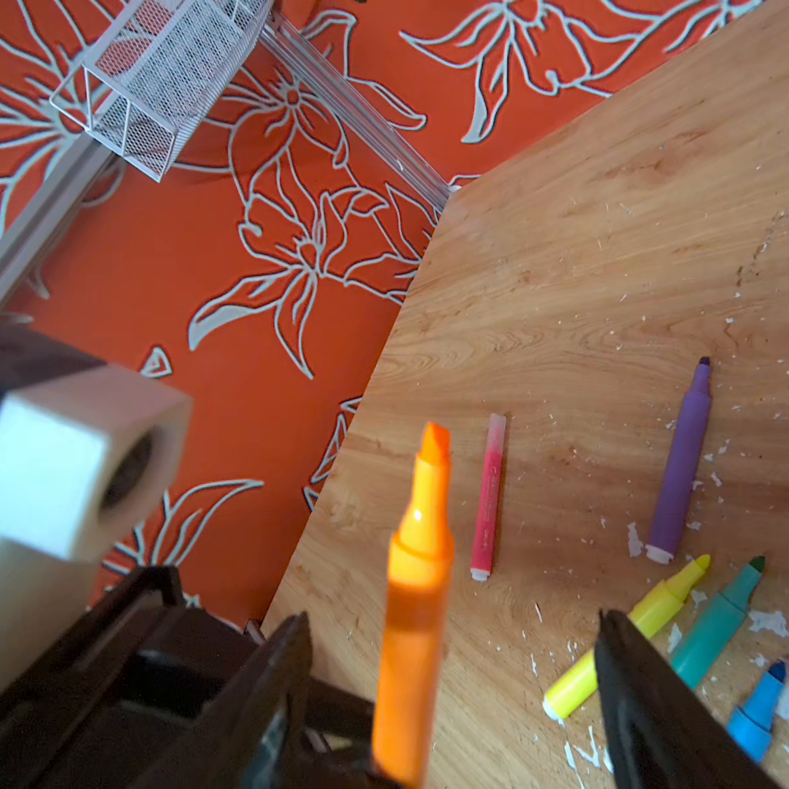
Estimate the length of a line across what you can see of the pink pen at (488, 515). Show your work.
True size ≈ 13.6 cm
Opposite edges: (480, 581), (501, 415)
Apparent size = √((501 − 480)² + (581 − 415)²) = 167 px
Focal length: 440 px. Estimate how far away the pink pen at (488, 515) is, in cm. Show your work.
Depth = focal length × true size / apparent size = 440 × 13.6 / 167 = 35.8 cm
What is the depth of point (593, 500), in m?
0.307
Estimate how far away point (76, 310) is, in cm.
51.9
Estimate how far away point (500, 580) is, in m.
0.335
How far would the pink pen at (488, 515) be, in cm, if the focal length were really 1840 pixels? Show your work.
Depth = focal length × true size / apparent size = 1840 × 13.6 / 167 = 149.8 cm
